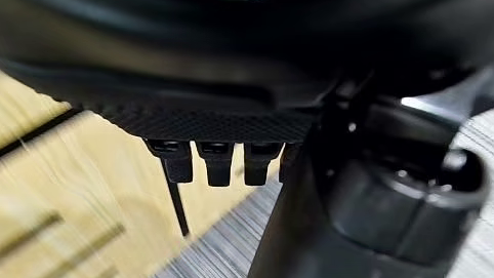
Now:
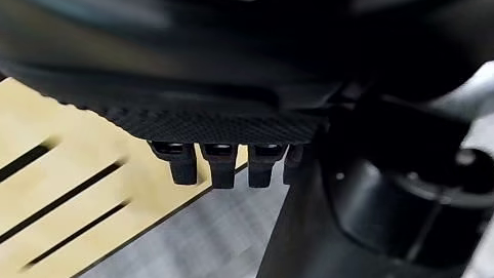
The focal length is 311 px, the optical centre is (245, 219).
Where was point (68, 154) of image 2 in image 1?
[86, 210]
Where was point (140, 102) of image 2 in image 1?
on the gripper
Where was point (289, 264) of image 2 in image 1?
on the gripper
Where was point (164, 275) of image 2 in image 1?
out of view
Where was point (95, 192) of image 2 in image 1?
[98, 252]
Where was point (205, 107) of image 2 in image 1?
on the gripper
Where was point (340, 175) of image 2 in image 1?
on the gripper
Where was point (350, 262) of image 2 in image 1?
on the gripper
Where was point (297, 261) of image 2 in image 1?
on the gripper
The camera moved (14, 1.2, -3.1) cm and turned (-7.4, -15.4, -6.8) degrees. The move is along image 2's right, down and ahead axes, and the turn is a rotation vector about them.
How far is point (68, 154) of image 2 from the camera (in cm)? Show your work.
Match in image 1: (86, 210)
Lens distortion: small
Corrected for the turn = (86, 210) rotated by (7.4, 15.4, 6.8) degrees = (183, 159)
Disparity in x = 183 - 68 = 115 px
Pixels from centre = 183 - 245 = -62 px
Depth = (focal length * move right - pixels from centre * move ahead) / disparity = (311 * 14 - (-62) * (-3.1)) / 115 = (4354 - 192.2) / 115 = 4161.8 / 115 = 36.2 cm
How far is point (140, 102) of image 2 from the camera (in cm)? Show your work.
Match in image 1: it moves with the camera, so can't triangulate
Depth ~ 6.1 cm
